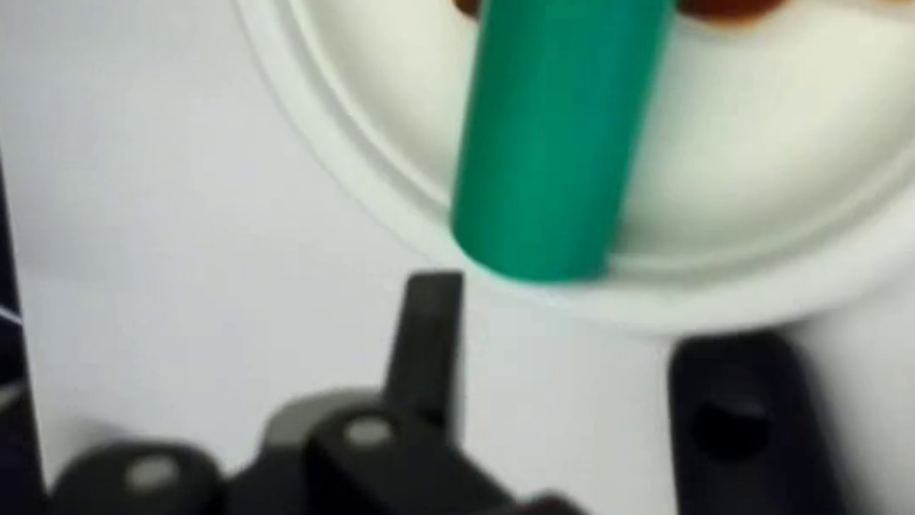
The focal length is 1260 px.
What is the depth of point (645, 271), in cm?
22.9
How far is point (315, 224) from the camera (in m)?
0.27
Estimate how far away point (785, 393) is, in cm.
22.6
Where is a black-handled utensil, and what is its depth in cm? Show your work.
Pixel: (749, 459)
Edge pixels: (676, 481), (833, 463)
Apparent span = sqrt((833 - 676)**2 + (481 - 463)**2) = 158 px
Actual span ~ 2.8 cm
Depth = focal length * actual span / apparent span = 1260 * 2.8 / 158 = 22.3 cm
